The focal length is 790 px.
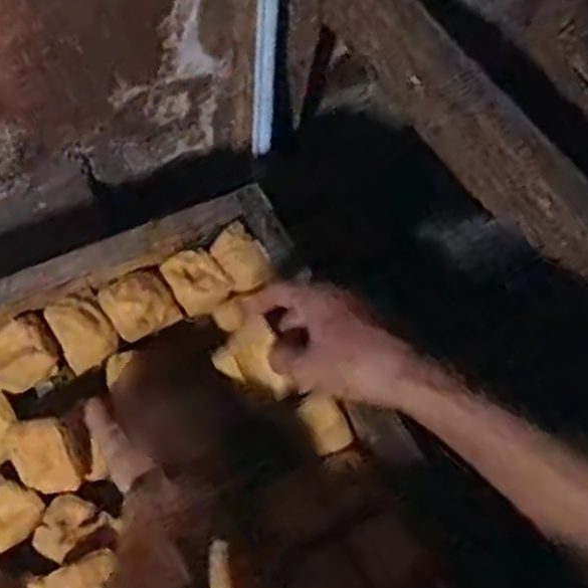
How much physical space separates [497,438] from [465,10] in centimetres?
82.6

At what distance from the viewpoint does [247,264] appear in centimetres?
63.4

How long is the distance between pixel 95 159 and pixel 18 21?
9.48 inches

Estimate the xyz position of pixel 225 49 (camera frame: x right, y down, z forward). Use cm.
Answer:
(-8.5, -28.9, 94.0)

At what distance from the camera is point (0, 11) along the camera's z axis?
28.97 inches

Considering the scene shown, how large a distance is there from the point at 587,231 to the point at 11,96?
0.582 meters

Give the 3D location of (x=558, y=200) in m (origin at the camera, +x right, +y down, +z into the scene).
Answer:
(0.215, -0.078, 0.710)

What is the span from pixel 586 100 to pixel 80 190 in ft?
2.279

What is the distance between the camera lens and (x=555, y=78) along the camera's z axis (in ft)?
3.803

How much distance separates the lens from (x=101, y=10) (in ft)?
2.639

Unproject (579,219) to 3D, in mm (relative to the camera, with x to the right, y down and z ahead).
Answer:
(230, -61, 705)

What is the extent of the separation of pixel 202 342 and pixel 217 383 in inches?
1.50

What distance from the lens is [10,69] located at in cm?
80.0

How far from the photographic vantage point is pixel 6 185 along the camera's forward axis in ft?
3.025

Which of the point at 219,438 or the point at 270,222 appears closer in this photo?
the point at 219,438

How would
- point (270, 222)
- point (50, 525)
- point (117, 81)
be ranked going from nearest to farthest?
point (50, 525), point (270, 222), point (117, 81)

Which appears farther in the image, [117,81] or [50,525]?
[117,81]

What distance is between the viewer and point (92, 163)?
97.8 cm

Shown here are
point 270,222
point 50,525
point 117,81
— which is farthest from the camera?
point 117,81

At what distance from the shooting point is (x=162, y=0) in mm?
848

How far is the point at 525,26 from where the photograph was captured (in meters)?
1.128

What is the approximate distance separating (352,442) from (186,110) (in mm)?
555
